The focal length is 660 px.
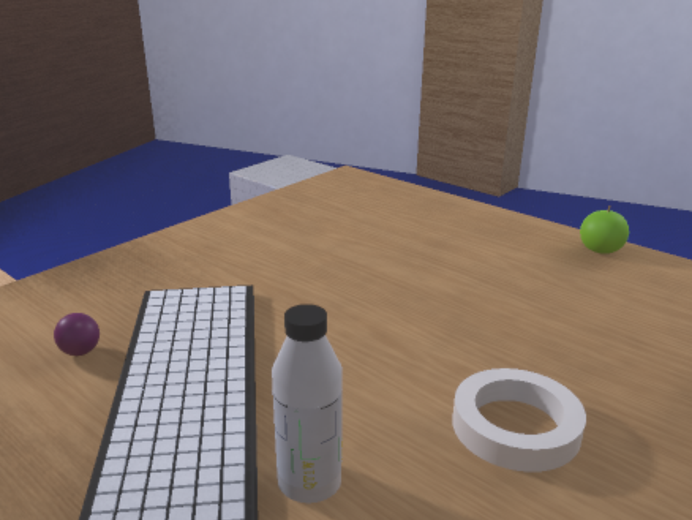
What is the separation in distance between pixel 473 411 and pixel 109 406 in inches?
13.11

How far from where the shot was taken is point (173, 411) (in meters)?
0.573

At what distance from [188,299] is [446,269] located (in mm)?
335

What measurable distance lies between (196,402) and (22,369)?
207 millimetres

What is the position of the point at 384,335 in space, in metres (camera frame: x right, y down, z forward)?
(0.042, 0.084, 0.720)

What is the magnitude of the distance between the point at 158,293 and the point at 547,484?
474mm

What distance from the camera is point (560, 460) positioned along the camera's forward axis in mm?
538

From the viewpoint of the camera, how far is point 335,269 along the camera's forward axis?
0.865 meters

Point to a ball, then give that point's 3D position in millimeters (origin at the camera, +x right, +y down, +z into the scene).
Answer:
(76, 334), at (-272, 75, 655)

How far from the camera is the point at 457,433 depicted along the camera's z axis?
573 millimetres

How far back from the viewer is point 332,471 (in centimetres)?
49.9

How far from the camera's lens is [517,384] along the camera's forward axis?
61.2 cm

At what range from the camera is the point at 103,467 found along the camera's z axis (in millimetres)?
511

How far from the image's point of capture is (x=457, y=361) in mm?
678

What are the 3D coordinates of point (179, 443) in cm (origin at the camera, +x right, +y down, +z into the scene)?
(-13.8, 15.2, 53.7)

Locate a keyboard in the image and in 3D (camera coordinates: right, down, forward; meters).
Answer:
(173, 474), at (-0.136, 0.169, 0.508)

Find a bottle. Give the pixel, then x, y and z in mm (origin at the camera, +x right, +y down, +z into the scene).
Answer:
(307, 408), at (-28, 106, 462)
